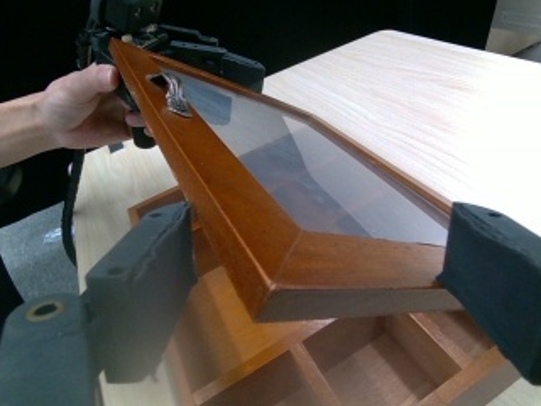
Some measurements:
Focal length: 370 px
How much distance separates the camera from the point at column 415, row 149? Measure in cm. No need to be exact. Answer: About 39 cm from the camera.
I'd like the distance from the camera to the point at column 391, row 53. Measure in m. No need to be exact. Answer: It's roughly 0.60 m from the lens.
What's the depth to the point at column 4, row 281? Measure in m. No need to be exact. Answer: That's 0.50 m.
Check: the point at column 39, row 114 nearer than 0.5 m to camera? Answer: yes
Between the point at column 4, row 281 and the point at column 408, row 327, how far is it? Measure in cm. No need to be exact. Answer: Looks like 52 cm.
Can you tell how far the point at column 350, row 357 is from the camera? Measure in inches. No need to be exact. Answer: 9 in or so.
